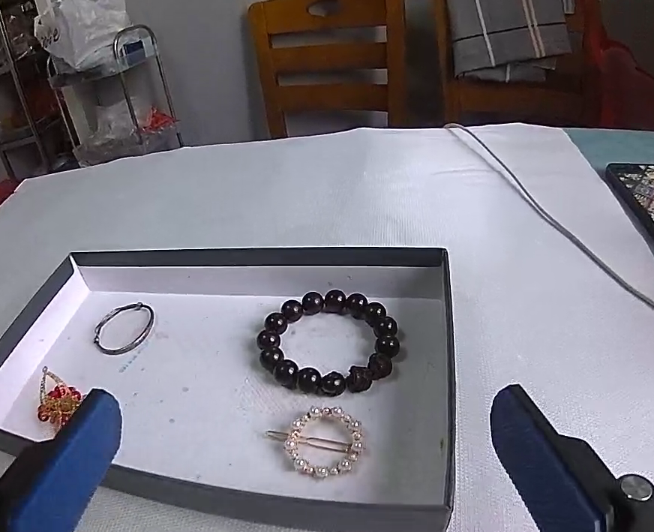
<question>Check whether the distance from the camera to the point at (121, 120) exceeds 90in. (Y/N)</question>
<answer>N</answer>
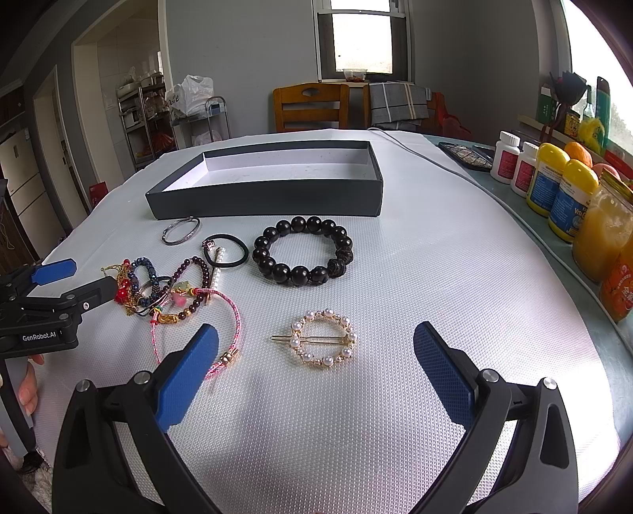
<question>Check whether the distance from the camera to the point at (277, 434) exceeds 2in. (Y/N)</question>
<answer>Y</answer>
